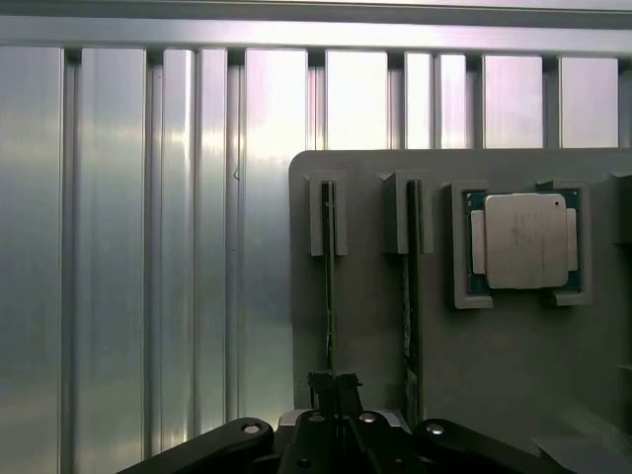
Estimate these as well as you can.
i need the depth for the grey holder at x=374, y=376 182 mm.
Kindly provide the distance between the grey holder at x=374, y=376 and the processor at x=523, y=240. 92 mm.
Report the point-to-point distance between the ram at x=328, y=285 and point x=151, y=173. 103 mm.
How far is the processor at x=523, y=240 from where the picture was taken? 172 mm.
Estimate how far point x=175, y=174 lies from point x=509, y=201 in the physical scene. 157 mm.
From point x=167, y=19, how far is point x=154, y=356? 167 mm.
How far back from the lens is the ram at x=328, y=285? 172 mm.
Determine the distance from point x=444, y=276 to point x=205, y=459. 133 mm.
